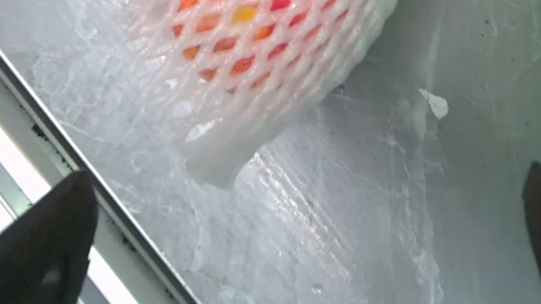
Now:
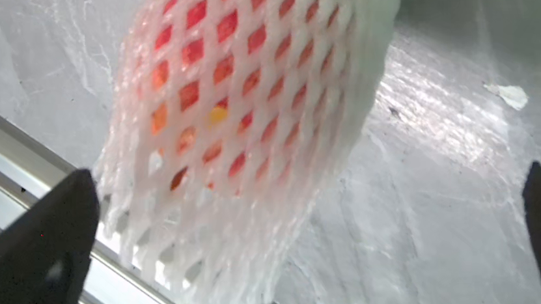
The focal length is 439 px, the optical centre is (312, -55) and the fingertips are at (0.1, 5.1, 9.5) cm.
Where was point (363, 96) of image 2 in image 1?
[348, 58]
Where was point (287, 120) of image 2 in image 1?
[295, 48]
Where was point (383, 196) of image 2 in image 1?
[301, 160]
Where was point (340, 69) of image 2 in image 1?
[346, 29]
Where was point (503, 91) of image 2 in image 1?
[432, 99]
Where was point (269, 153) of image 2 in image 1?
[272, 69]
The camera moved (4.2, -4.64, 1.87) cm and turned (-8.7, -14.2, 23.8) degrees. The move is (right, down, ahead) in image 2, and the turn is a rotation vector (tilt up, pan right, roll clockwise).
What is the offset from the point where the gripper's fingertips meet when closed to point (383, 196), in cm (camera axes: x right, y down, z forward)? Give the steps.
In image 1: (301, 160)
Lens distortion: small
With the camera's turn undone = (301, 160) rotated by (8.7, 14.2, -23.8) degrees = (480, 56)
Disparity in y = 56 - 196 = -140 px
Pixels from centre = 56 - (-55) = 111 px
Depth = (focal length * move down - pixels from centre * move ahead) / disparity = (439 * (-4.64) - 111 * 1.87) / (-140) = (-2036.96 - 207.57) / (-140) = -2244.53 / (-140) = 16.0 cm
Right of the camera ≈ 2.6 cm
Down from the camera ≈ 8.5 cm
Offset = (right, down, depth) - fingertips = (2.6, 8.5, 16.0) - (0.1, 5.1, 9.5) = (2.5, 3.4, 6.5) cm
Between the fingers? no
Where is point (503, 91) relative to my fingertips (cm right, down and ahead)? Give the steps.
In image 1: (432, 99)
Lens distortion: small
With the camera's turn undone = (432, 99) rotated by (8.7, 14.2, -23.8) degrees = (596, -47)
Disparity in y = -47 - 91 = -138 px
Pixels from centre = -47 - (-55) = 8 px
Depth = (focal length * move down - pixels from centre * move ahead) / disparity = (439 * (-4.64) - 8 * 1.87) / (-138) = (-2036.96 - 14.96) / (-138) = -2051.92 / (-138) = 14.9 cm
Right of the camera ≈ 6.5 cm
Down from the camera ≈ 4.6 cm
Offset = (right, down, depth) - fingertips = (6.5, 4.6, 14.9) - (0.1, 5.1, 9.5) = (6.4, -0.5, 5.4) cm
Between the fingers? no
